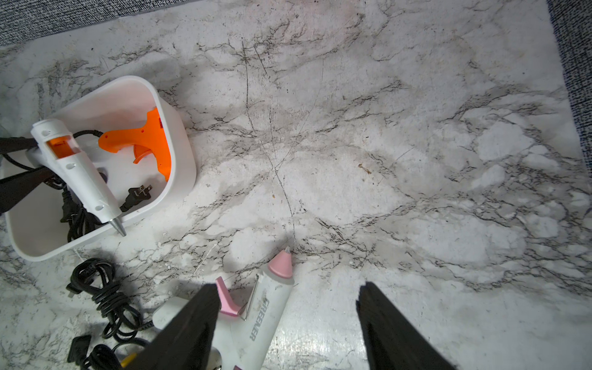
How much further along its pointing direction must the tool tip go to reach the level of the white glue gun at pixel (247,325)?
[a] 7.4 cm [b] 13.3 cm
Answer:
a
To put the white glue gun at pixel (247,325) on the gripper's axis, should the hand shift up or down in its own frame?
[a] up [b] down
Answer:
b
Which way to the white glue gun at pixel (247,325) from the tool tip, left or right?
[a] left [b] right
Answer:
a
